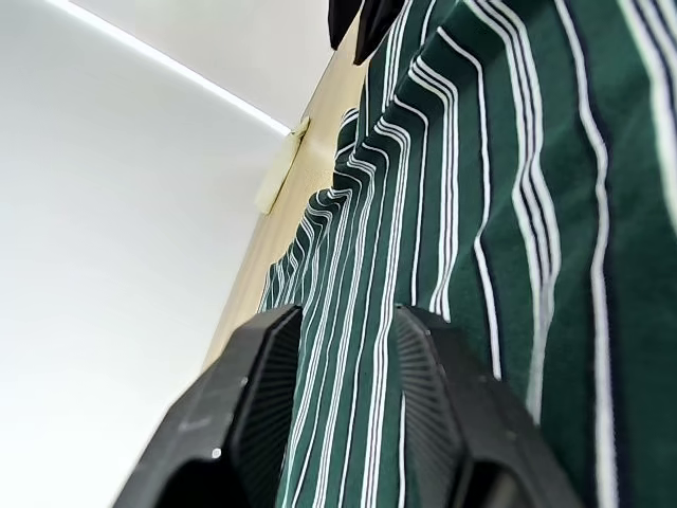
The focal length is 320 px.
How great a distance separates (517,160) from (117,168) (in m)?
0.812

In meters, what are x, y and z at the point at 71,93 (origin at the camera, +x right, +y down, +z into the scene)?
(-0.590, -0.392, 0.688)

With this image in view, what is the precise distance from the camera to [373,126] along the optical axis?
218 millimetres

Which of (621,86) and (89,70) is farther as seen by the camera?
(89,70)

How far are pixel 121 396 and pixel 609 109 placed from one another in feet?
2.363

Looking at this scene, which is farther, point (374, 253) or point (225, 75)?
point (225, 75)

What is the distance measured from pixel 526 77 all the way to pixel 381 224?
105 millimetres

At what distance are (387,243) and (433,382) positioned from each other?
132mm

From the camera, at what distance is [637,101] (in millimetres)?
81

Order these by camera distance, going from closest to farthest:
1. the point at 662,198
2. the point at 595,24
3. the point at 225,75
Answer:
the point at 662,198, the point at 595,24, the point at 225,75

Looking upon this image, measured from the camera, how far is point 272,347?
0.071 m

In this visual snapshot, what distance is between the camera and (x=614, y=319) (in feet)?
0.231

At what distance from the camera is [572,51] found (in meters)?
0.104

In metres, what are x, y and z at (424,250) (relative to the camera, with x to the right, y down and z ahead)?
(0.039, -0.011, 0.152)

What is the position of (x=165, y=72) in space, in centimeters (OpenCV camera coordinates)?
(-45.7, -52.0, 82.5)

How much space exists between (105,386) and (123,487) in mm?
656

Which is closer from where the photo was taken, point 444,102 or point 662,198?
point 662,198

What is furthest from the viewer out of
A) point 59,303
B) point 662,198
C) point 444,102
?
point 59,303

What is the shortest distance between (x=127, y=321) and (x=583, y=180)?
0.712 meters

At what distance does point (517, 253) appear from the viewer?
0.326 ft

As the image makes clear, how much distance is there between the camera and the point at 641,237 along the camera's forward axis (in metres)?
0.070

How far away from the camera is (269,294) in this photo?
0.431 meters

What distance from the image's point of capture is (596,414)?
0.224 ft
